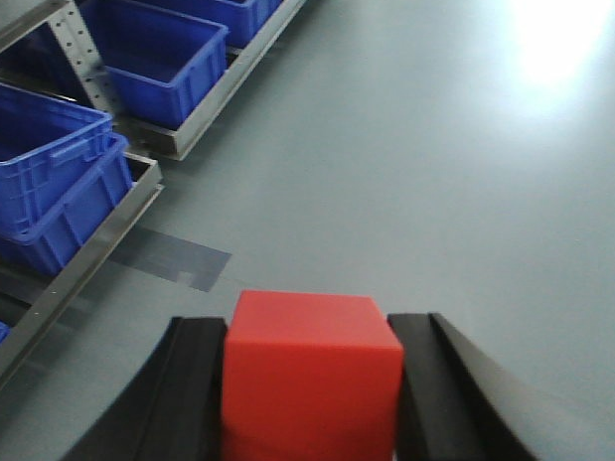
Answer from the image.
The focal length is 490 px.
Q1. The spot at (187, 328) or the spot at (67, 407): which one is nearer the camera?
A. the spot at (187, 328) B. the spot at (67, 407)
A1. A. the spot at (187, 328)

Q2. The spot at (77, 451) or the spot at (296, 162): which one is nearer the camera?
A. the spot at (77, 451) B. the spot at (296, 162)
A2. A. the spot at (77, 451)

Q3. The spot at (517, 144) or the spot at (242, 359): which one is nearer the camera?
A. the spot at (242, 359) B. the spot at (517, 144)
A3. A. the spot at (242, 359)

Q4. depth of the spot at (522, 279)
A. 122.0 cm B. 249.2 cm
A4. A. 122.0 cm

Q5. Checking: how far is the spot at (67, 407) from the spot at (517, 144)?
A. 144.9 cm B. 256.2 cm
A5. A. 144.9 cm

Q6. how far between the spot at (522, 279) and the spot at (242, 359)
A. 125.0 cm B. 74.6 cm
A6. A. 125.0 cm

